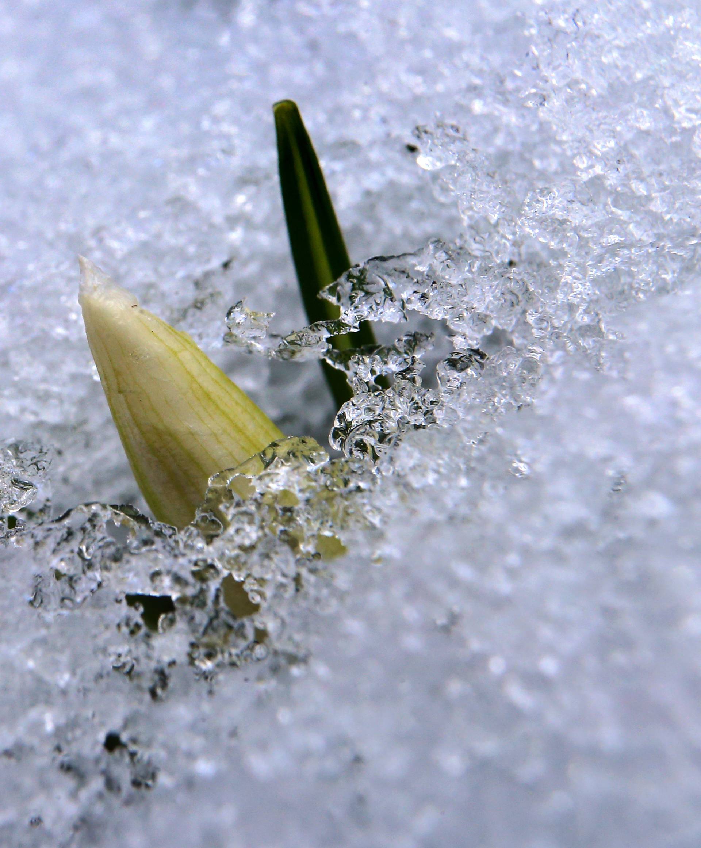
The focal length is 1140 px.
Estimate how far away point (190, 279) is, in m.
0.12
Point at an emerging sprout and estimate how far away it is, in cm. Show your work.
Pixel: (314, 235)
Edges: (283, 100), (349, 398)
Apparent span = √((349 - 283)² + (398 - 100)²) = 305 px
Real span ≈ 2.7 cm
Distance = focal length × real span / apparent span = 1140 × 2.7 / 305 = 10.1 cm
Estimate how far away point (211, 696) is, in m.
0.08
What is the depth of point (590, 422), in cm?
8.5
